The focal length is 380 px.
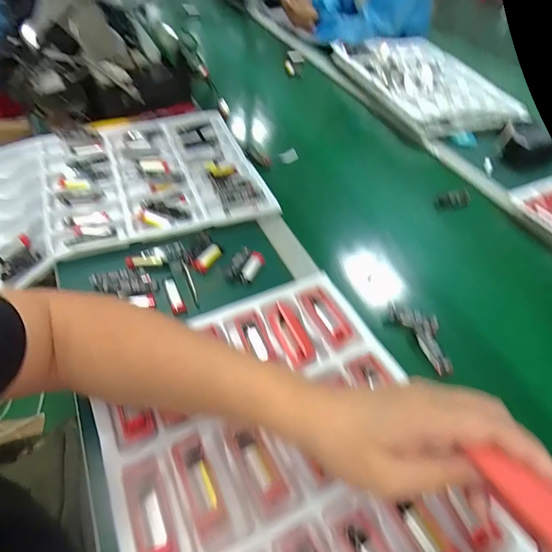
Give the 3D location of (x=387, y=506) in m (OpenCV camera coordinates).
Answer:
(0.102, 0.210, 0.348)

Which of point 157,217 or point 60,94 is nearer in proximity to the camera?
point 157,217

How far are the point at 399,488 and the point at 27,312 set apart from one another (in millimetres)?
307

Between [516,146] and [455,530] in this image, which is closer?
[455,530]

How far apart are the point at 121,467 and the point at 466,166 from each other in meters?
0.837

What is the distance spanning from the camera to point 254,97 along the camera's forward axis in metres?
1.589

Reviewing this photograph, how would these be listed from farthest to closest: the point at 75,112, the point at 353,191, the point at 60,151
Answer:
the point at 353,191 → the point at 75,112 → the point at 60,151

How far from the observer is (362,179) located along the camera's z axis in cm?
117.6

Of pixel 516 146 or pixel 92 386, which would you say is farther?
pixel 516 146

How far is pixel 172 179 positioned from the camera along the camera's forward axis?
2.102 feet

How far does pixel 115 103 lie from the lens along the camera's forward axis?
799 mm

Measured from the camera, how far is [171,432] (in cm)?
36.9

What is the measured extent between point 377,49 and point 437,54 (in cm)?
16.9

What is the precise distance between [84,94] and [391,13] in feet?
3.765

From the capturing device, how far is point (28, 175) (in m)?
0.650

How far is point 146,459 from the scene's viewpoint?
0.354 meters

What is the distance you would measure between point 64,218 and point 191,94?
443mm

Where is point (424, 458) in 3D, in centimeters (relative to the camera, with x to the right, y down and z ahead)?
(8.9, 11.0, 22.9)

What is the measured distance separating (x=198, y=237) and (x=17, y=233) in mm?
296

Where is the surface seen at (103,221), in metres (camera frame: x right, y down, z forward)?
(-0.260, -0.082, 0.573)

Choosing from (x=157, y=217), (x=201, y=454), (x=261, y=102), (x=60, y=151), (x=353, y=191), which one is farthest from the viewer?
(x=261, y=102)

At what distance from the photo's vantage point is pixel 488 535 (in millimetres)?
333

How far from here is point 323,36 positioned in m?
1.377
